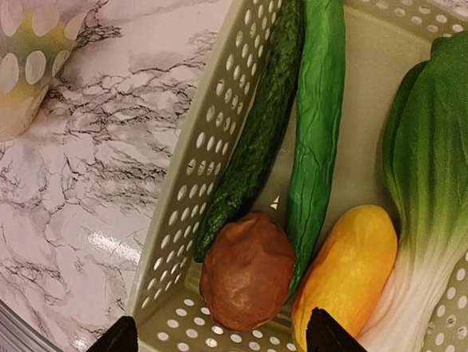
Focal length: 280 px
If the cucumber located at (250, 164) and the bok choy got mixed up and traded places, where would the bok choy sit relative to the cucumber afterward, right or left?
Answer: left
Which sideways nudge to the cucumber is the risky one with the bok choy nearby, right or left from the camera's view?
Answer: right
